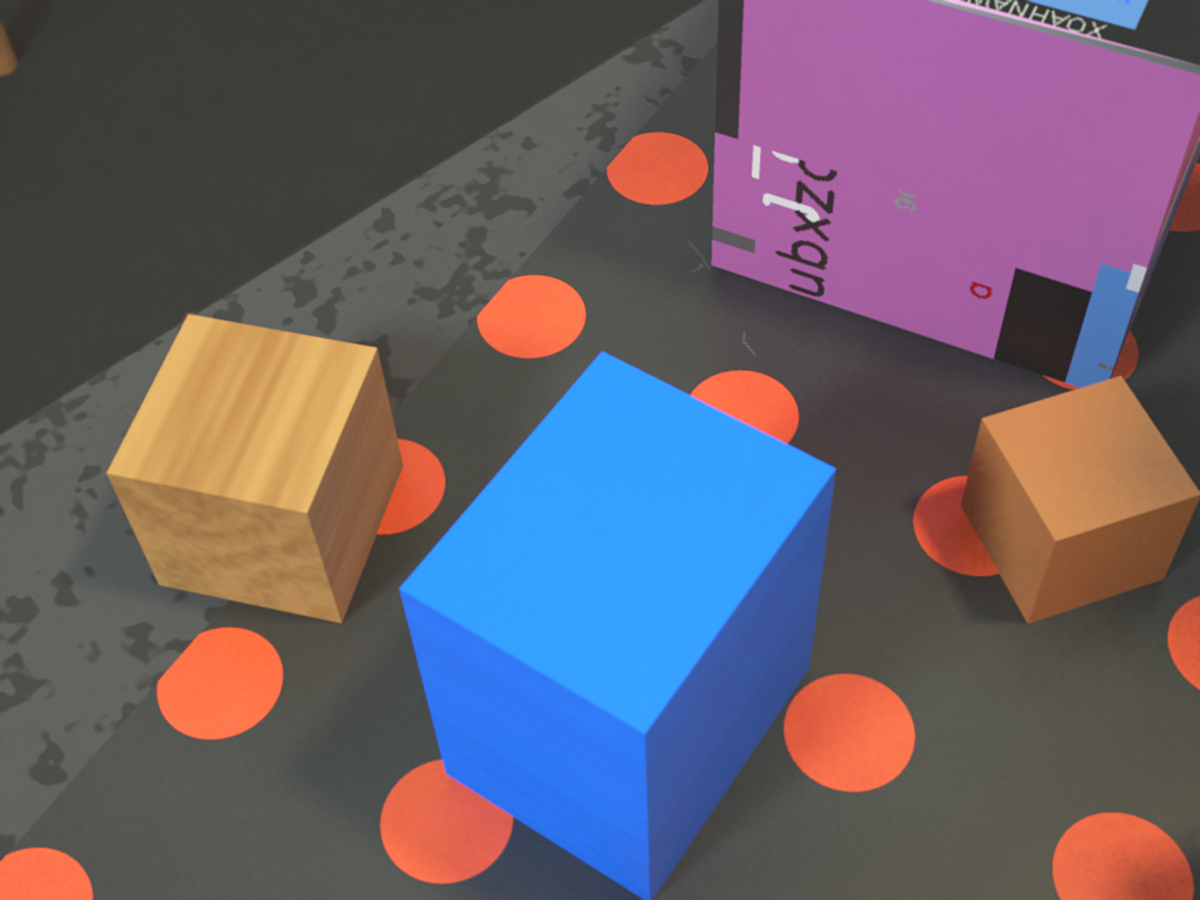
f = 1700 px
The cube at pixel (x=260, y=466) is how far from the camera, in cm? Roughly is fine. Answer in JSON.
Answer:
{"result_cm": 25}
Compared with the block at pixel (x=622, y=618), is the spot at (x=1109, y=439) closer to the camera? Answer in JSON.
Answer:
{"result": false}
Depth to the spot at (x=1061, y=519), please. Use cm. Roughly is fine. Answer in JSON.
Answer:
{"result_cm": 24}
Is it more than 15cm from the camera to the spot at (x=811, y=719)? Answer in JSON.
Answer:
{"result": true}
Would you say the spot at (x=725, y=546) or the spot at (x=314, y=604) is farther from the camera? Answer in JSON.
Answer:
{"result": "spot at (x=314, y=604)"}
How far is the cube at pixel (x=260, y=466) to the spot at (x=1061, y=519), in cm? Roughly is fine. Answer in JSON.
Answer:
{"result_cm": 12}
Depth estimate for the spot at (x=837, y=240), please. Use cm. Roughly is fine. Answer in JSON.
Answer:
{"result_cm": 29}
